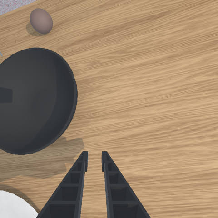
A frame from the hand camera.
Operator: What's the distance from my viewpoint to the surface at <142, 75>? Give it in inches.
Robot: 8.9 inches
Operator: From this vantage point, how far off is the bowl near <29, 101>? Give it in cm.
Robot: 24.4 centimetres
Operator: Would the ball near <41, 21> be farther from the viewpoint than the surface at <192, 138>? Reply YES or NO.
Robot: YES
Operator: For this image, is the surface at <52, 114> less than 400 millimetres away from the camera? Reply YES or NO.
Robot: YES
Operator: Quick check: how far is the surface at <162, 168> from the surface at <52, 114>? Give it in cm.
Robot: 20.1 centimetres
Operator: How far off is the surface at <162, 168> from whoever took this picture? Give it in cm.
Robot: 19.9 centimetres
